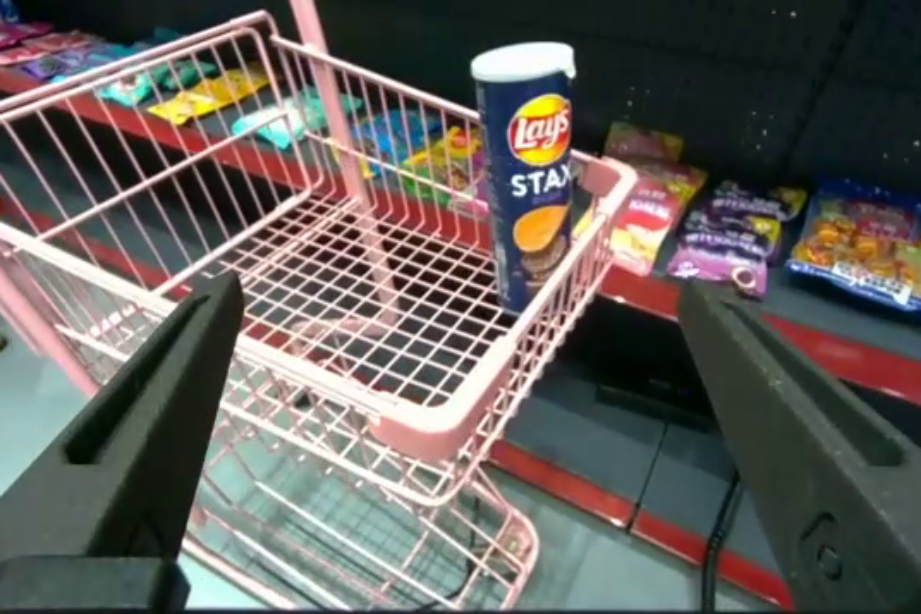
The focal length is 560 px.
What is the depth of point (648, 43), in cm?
79.6
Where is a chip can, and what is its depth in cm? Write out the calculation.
Position in the image: (528, 172)
Edges: (486, 183), (570, 172)
Apparent size = √((570 − 486)² + (183 − 172)²) = 85 px
True size ≈ 6.1 cm
Depth = focal length × true size ÷ apparent size = 560 × 6.1 ÷ 85 = 40.2 cm
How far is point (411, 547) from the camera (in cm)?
95.5
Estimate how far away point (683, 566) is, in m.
0.926
